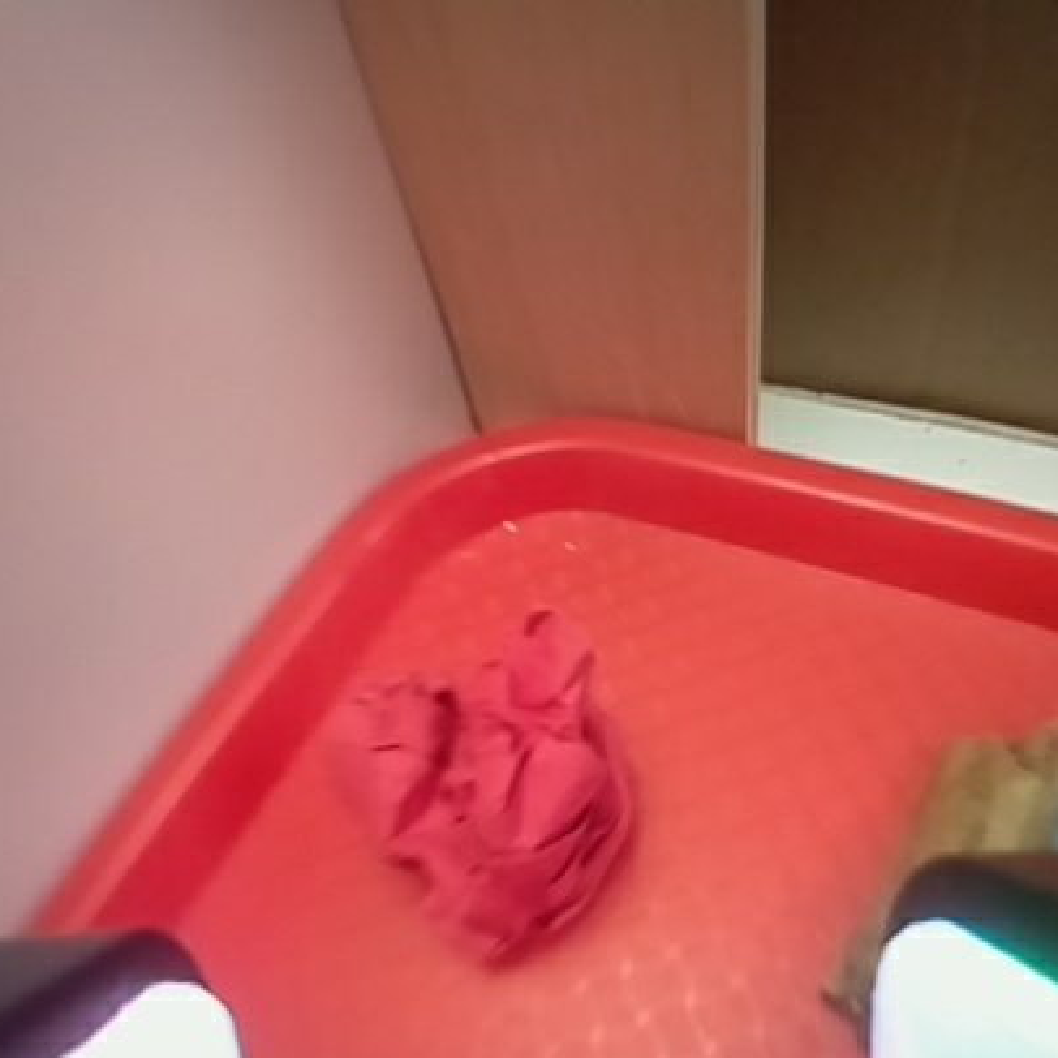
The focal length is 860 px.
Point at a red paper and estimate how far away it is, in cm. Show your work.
Pixel: (488, 780)
Endpoints: (454, 685), (559, 927)
Size in the image = sqrt((559 - 454)**2 + (927 - 685)**2) = 264 px
Actual size ~ 4.7 cm
Distance = focal length * actual size / size in the image = 860 * 4.7 / 264 = 15.3 cm
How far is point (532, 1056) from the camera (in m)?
0.147
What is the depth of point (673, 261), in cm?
16.9
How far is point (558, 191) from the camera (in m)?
0.167
